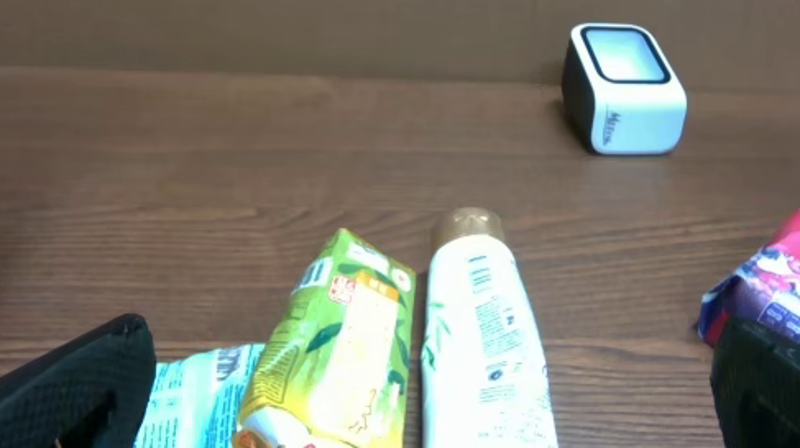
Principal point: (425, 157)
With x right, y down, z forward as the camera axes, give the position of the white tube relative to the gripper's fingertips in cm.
(2.8, 6.9, 14.1)
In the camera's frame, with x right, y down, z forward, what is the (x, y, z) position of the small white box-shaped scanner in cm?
(17.8, -6.3, 48.0)
